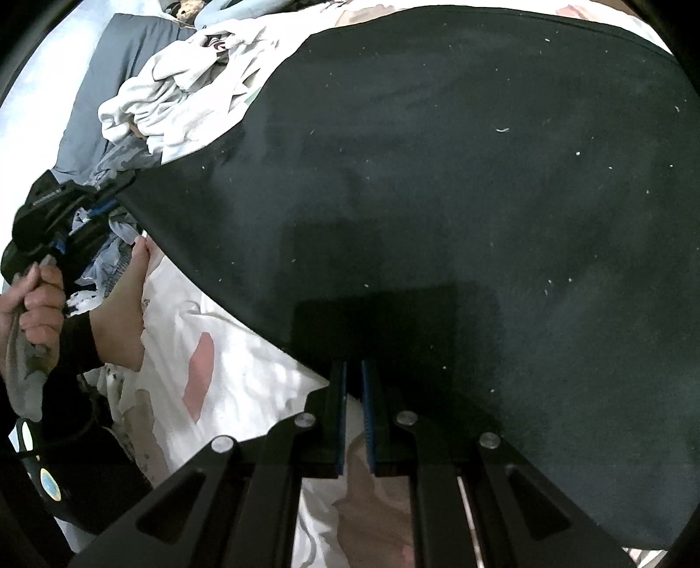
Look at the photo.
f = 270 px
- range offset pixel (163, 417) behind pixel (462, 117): 11.5 cm
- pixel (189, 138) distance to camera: 31.9 cm
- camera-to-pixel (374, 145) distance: 14.1 cm
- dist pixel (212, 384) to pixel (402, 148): 21.3 cm
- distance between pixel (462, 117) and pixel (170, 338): 32.4 cm
